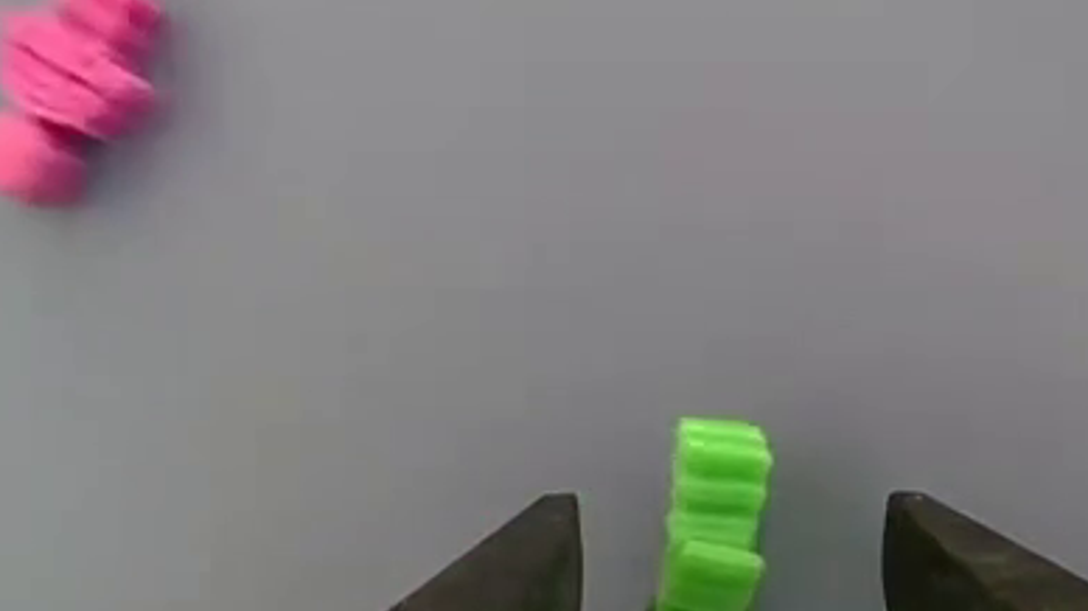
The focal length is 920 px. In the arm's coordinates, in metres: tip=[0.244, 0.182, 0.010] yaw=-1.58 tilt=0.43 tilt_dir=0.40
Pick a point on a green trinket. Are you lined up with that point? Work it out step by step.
Green trinket: pixel (710, 556)
Spot straight below the gripper: (746, 544)
Gap right in the picture: about -0.004 m
Gap up in the picture: about -0.002 m
Picture right, in the arm's axes = (cos(yaw), sin(yaw)) = (cos(-1.58), sin(-1.58)) = (-0.009, -1.000)
Picture up, in the arm's axes = (-sin(yaw), cos(yaw)) = (1.000, -0.009)
Move = gap right * picture right + gap up * picture up = -0.004 * (-0.009, -1.000) + (-0.002) * (1.000, -0.009) = (-0.002, 0.004) m
New position = tip + move = (0.244, 0.182) + (-0.002, 0.004) = (0.242, 0.186) m
Length of the move = sqrt((-0.002)^2 + 0.004^2) = 0.004 m
Lined up (within 0.02 m)? 0.004 < 0.02, so yes
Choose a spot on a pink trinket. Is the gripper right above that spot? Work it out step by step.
Pink trinket: pixel (57, 77)
Spot straight below the gripper: (746, 544)
Gap right in the picture: about -0.093 m
Gap up in the picture: about 0.060 m
Picture right, in the arm's axes = (cos(yaw), sin(yaw)) = (cos(-1.58), sin(-1.58)) = (-0.009, -1.000)
Picture up, in the arm's axes = (-sin(yaw), cos(yaw)) = (1.000, -0.009)
Move = gap right * picture right + gap up * picture up = -0.093 * (-0.009, -1.000) + 0.060 * (1.000, -0.009) = (0.061, 0.092) m
New position = tip + move = (0.244, 0.182) + (0.061, 0.092) = (0.305, 0.274) m
Length of the move = sqrt(0.061^2 + 0.092^2) = 0.110 m
Lined up (within 0.02 m)? 0.110 >= 0.02, so no
